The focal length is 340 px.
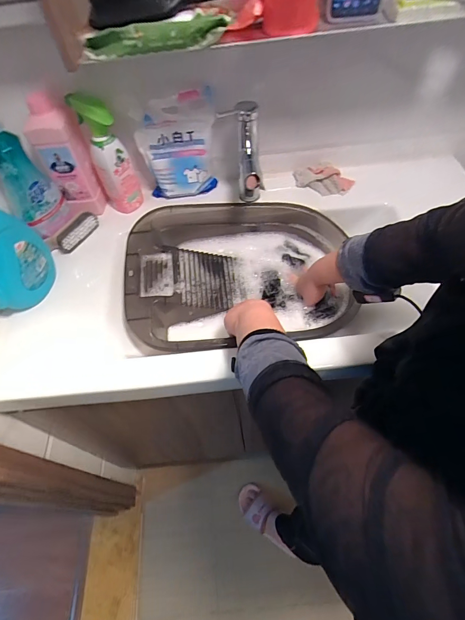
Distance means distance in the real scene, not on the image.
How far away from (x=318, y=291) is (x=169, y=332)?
1.007 feet

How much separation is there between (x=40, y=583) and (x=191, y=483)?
555 millimetres

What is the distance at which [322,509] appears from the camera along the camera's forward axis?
8.32 inches

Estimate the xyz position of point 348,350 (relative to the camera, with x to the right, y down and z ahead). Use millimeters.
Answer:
(190, 66, 553)

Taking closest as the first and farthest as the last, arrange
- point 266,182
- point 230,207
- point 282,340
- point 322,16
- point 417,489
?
1. point 417,489
2. point 282,340
3. point 322,16
4. point 230,207
5. point 266,182

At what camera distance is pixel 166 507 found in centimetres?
120.6

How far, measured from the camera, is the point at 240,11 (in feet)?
1.76

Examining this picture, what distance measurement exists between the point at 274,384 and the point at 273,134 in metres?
0.62

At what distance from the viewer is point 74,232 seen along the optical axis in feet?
2.36

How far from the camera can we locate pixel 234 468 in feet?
4.15

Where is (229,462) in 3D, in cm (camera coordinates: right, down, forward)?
(-1.1, 57.6, 127.0)

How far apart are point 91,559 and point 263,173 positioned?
132.0 centimetres

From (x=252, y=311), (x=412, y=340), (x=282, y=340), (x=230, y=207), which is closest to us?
(x=412, y=340)

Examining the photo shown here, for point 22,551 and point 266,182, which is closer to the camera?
point 266,182

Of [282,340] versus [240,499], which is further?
[240,499]

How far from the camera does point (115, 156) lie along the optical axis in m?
0.68

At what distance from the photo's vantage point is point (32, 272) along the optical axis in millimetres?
622

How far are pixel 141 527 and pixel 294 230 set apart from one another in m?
1.12

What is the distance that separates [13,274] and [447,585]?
67.6 centimetres

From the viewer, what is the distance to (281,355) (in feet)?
1.19

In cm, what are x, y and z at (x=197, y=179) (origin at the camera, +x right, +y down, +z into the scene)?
(-7.9, -29.8, 77.1)

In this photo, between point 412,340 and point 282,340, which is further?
point 282,340

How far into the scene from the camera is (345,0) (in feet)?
1.68
